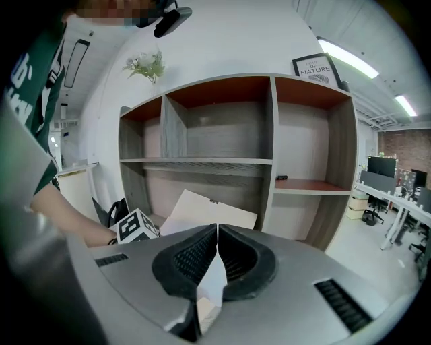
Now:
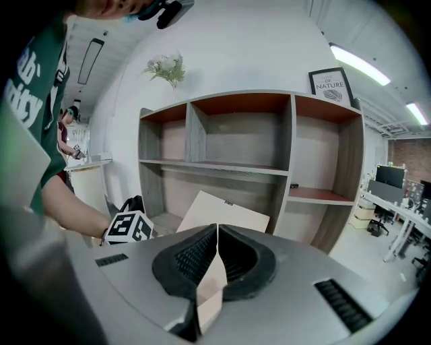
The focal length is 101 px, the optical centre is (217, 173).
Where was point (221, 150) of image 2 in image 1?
[202, 144]
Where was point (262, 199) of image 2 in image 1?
[249, 194]
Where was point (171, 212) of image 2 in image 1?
[156, 213]
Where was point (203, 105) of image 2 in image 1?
[180, 97]
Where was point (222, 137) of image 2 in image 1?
[203, 130]
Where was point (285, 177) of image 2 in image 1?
[270, 166]
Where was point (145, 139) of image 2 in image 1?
[125, 138]
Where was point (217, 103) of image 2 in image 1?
[194, 93]
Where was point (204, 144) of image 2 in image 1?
[184, 138]
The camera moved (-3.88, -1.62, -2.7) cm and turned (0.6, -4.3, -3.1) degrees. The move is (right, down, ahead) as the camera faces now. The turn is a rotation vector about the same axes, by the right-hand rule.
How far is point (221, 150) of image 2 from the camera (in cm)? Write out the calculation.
Same point in image 1: (202, 144)
Lens distortion: small
With the camera's turn undone = (202, 144) rotated by (-0.6, 4.3, 3.1) degrees = (211, 145)
Disparity in x = 211 - 221 = -10 px
Pixels from centre = 211 - 217 = -6 px
Depth = (focal length · move right - pixels from centre · move ahead) / disparity = (101 · (-3.88) - (-6) · (-2.7)) / (-10) = (-391.88 - 16.2) / (-10) = -408.08 / (-10) = 40.8 cm
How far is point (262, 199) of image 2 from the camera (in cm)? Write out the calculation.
Same point in image 1: (249, 194)
Lens distortion: small
With the camera's turn undone = (249, 194) rotated by (-0.6, 4.3, 3.1) degrees = (256, 198)
Disparity in x = 256 - 262 = -6 px, too small to triangulate
Depth by eye ≈ 37.8 cm
